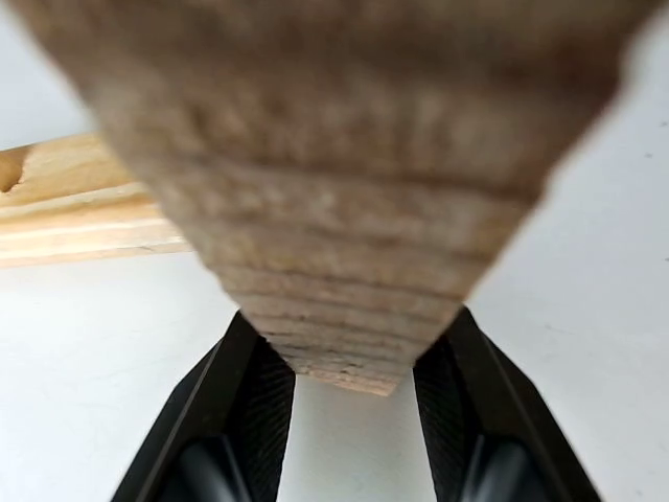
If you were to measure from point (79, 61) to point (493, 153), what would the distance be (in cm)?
4.6

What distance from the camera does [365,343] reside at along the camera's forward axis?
2.51 inches

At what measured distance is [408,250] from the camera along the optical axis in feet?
0.156

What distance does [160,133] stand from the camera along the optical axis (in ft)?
0.115

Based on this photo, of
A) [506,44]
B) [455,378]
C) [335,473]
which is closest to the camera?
[506,44]

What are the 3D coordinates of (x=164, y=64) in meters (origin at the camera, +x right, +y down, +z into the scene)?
(-0.018, -0.021, 0.032)

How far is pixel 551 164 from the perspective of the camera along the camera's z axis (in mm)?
35

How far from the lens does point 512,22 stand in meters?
0.030

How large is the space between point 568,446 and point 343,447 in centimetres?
5.2

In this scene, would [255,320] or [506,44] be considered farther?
[255,320]

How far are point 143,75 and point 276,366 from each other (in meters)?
0.054

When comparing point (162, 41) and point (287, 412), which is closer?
point (162, 41)

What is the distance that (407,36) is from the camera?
30mm

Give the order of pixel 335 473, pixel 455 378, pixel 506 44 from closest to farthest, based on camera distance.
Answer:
pixel 506 44 → pixel 455 378 → pixel 335 473

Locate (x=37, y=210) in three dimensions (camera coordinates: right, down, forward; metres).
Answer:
(-0.113, -0.022, 0.116)

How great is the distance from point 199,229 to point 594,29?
5.0cm

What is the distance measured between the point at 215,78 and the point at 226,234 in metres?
0.020

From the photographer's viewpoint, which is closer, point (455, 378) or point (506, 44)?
point (506, 44)

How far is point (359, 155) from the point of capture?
3.6 cm

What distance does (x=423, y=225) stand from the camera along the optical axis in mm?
40

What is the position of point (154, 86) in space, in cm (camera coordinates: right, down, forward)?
(-2.0, -1.9, 3.3)

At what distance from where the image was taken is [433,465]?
6.6 cm

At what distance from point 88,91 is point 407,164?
35mm
